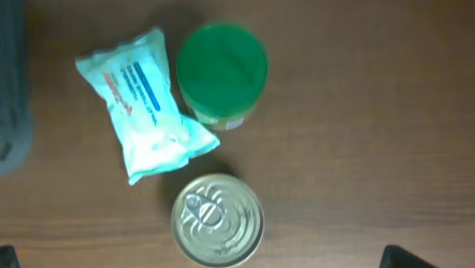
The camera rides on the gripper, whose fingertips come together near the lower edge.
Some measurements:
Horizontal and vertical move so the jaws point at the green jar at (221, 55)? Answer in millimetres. 14 mm right and 19 mm up
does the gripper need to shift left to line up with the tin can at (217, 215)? no
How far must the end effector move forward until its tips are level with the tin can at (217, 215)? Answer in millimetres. 162 mm
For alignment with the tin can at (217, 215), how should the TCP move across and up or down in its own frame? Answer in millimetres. 12 mm right and 107 mm down
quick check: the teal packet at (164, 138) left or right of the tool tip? left
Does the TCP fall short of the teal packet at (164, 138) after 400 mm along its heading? no
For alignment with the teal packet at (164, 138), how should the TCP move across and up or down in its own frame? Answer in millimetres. 32 mm left and 56 mm down
